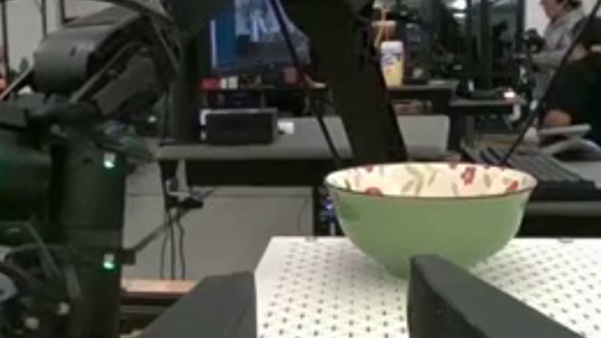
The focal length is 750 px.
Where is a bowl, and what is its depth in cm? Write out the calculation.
Location: (417, 209)
Endpoints: (339, 224), (523, 207)
Apparent size = sqrt((523 - 339)^2 + (224 - 207)^2) = 185 px
Real size ≈ 10.4 cm
Depth = focal length * real size / apparent size = 750 * 10.4 / 185 = 42.2 cm
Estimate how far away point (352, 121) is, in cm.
68.8
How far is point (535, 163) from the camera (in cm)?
126.8
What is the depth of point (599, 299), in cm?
37.8
